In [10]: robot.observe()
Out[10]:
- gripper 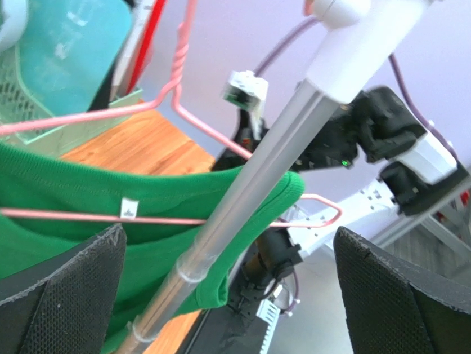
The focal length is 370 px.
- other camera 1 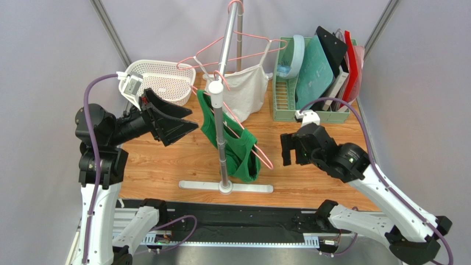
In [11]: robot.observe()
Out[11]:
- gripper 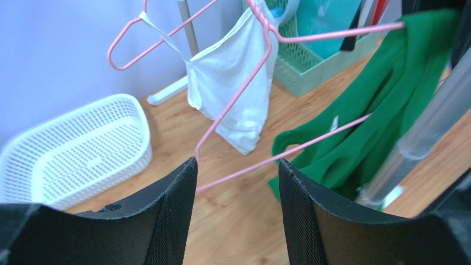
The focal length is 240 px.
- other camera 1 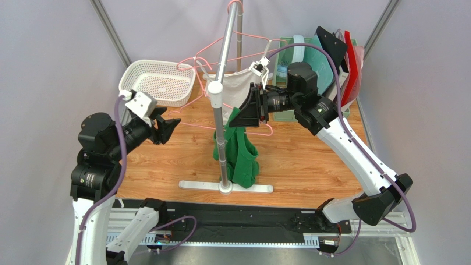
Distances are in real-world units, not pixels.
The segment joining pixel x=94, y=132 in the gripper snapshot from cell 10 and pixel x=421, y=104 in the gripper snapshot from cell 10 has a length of 696 millimeters.
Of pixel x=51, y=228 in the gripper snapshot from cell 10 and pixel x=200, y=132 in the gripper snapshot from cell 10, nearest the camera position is pixel x=51, y=228 in the gripper snapshot from cell 10.
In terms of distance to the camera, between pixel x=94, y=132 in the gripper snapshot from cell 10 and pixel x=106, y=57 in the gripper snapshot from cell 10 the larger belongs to pixel x=94, y=132 in the gripper snapshot from cell 10.
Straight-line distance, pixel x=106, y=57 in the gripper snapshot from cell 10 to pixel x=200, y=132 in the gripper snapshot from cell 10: 361 millimeters.
